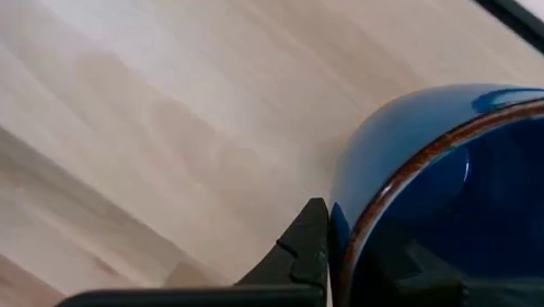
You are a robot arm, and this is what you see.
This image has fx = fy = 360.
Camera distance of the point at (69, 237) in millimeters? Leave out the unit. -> 271
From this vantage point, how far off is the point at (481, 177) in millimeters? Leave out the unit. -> 150
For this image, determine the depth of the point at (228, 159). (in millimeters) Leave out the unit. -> 193
